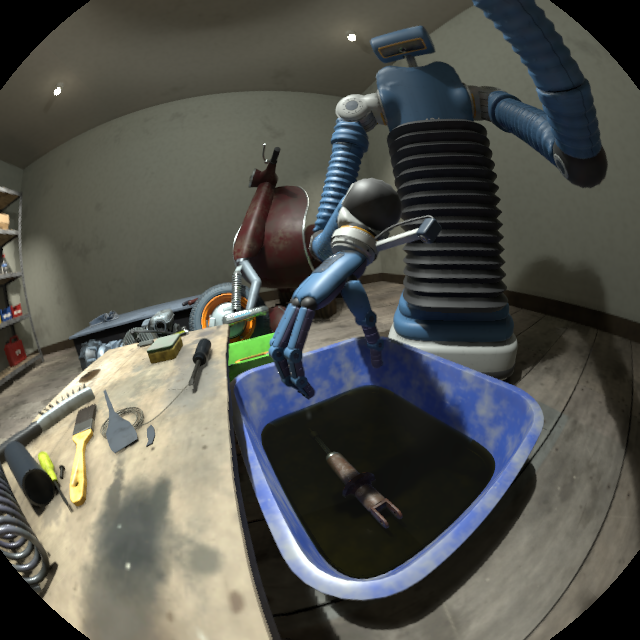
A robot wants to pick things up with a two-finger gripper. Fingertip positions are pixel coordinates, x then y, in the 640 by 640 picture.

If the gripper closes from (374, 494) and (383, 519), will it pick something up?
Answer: No

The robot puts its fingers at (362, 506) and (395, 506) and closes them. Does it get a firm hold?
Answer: No

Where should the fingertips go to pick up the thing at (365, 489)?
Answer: [[368, 517], [388, 495]]

